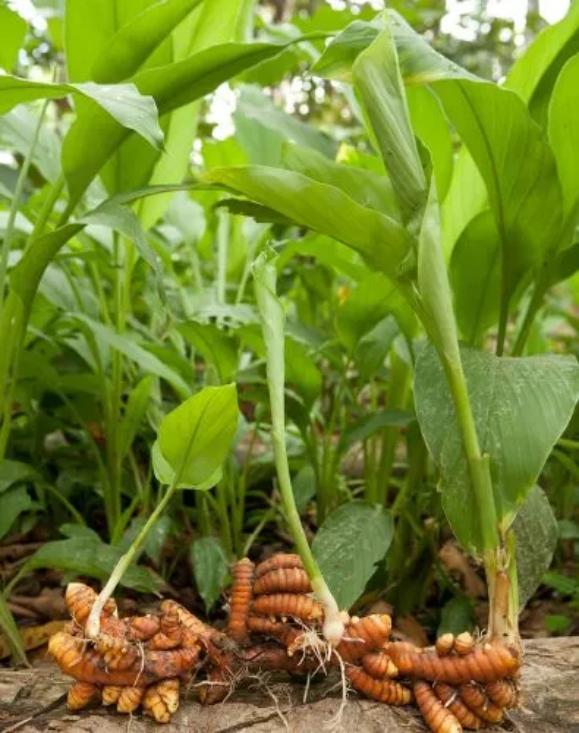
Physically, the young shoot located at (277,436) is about 0.25 m in length.
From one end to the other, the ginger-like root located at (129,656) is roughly 0.09 m.
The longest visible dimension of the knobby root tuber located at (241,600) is 0.06 m.
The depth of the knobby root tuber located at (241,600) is 0.84 m.
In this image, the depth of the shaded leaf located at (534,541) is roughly 0.93 m.
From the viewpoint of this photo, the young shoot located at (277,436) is 0.81 m away.
